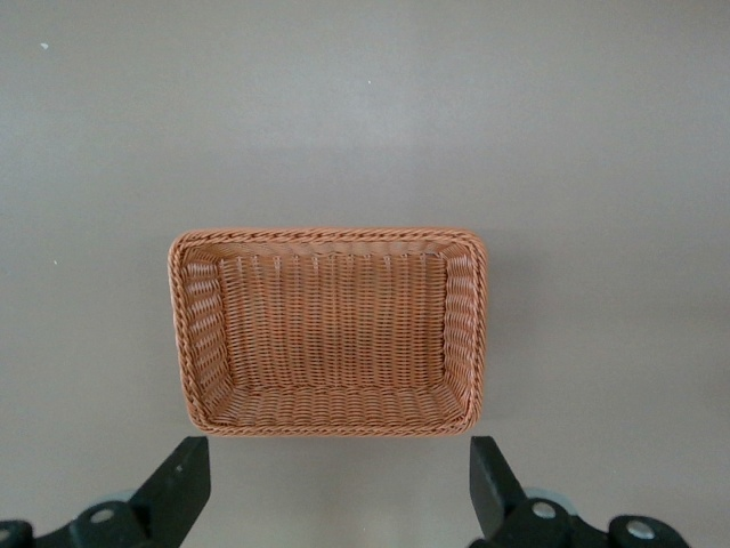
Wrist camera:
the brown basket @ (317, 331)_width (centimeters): 24
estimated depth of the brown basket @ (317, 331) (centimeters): 55
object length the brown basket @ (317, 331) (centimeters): 34
